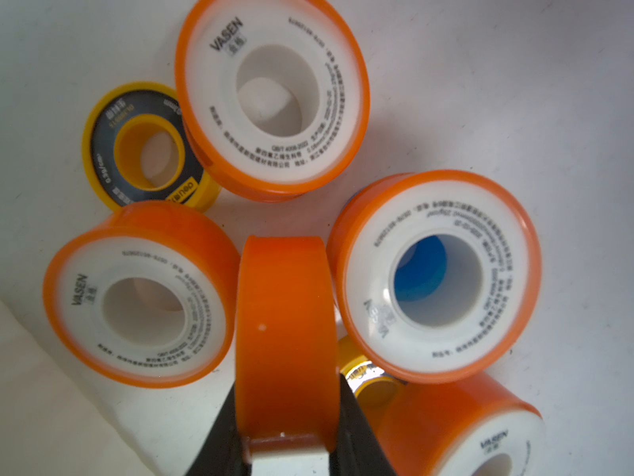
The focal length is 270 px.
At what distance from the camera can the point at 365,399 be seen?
13.0cm

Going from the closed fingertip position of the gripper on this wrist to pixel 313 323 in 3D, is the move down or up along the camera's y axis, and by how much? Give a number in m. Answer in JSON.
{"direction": "up", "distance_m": 0.028}

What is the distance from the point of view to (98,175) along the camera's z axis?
0.352 feet

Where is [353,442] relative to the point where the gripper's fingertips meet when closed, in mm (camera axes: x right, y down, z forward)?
(15, -4, -31)

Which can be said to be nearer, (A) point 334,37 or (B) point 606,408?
(A) point 334,37

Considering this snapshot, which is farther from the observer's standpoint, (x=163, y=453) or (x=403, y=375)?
(x=163, y=453)

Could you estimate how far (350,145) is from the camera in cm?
10.4

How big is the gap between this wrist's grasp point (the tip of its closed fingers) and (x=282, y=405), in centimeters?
3.2

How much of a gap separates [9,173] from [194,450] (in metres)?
0.163

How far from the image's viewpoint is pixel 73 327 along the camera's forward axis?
9.9cm

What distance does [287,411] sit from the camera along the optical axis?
0.066m

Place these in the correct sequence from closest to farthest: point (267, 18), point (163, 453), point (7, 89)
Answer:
point (267, 18) → point (7, 89) → point (163, 453)

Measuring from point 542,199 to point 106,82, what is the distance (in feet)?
0.716

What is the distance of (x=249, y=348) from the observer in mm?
67

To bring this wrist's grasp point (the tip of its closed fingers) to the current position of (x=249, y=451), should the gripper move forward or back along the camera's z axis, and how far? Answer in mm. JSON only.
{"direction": "back", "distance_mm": 28}

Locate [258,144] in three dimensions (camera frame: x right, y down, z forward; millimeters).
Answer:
(-21, -31, 92)

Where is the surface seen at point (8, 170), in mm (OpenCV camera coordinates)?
(-151, -31, 119)

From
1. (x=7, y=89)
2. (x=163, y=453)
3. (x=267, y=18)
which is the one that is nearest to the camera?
(x=267, y=18)

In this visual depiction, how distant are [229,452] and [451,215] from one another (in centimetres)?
9.0

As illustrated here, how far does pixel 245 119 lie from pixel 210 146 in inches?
0.62

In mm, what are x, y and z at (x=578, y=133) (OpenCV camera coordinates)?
(126, -48, 137)

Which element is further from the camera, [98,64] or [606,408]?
[606,408]

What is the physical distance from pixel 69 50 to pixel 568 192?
24.9cm

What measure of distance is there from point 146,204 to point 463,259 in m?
0.123

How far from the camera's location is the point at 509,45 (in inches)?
5.11

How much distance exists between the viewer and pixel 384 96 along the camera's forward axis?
0.128m

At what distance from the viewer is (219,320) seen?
10.2 centimetres
